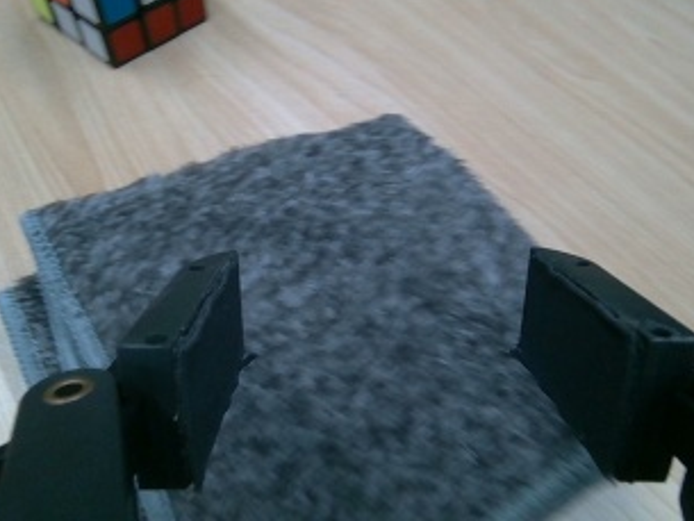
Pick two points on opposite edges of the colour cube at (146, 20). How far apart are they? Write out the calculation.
Physical size ≈ 6.9 cm
Edge pixels: (46, 20), (201, 20)
Size in pixels = 201 - 46 = 155 px
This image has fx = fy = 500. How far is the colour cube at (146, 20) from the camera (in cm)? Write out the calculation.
Depth = focal length · physical size / size in pixels = 500 · 6.9 / 155 = 22.3 cm
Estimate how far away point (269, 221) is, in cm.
17.0
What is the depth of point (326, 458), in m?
0.133
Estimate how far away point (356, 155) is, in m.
0.190
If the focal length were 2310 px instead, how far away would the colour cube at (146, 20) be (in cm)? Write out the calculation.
Depth = focal length · physical size / size in pixels = 2310 · 6.9 / 155 = 102.8 cm
